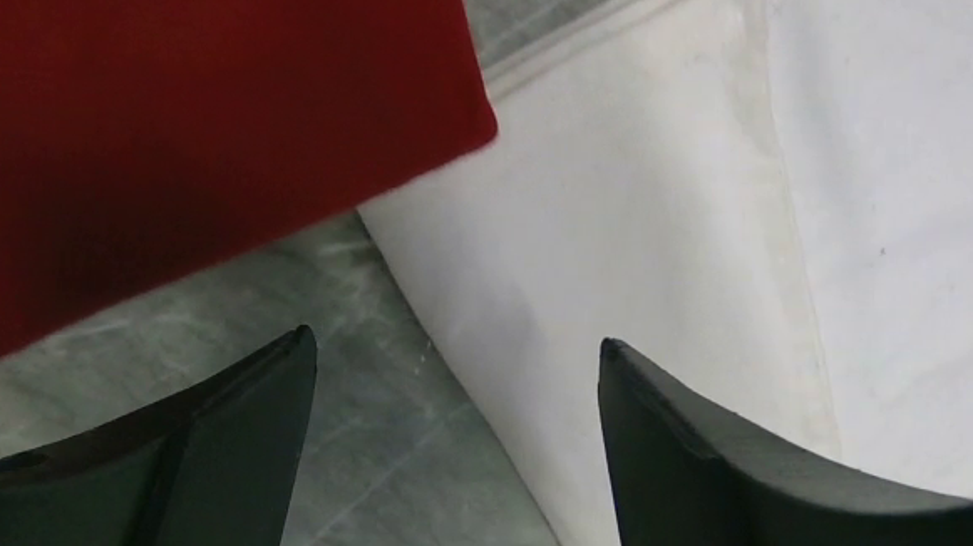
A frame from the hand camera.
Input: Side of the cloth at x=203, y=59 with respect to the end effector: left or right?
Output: left
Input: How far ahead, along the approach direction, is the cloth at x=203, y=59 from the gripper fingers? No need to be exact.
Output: approx. 1 cm
